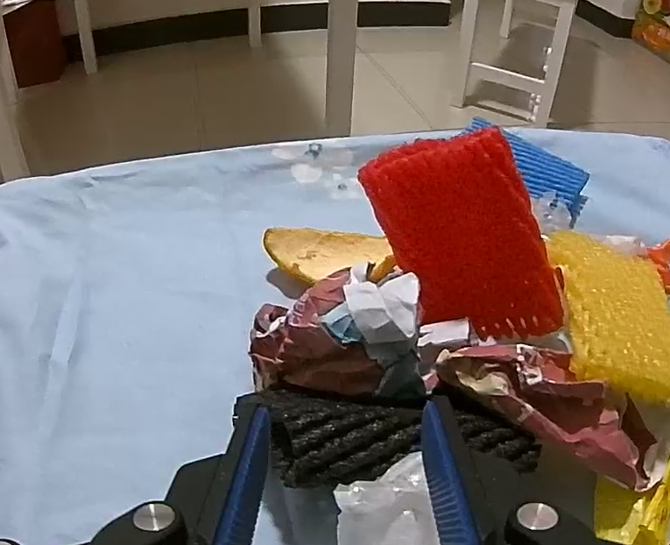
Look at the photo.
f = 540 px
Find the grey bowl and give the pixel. I can't find the grey bowl in this picture.
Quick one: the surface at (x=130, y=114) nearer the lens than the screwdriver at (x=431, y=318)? I don't see any screwdriver in this image.
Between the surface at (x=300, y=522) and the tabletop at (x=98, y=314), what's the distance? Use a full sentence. The straight-line distance between the surface at (x=300, y=522) and the tabletop at (x=98, y=314) is 0.143 m.
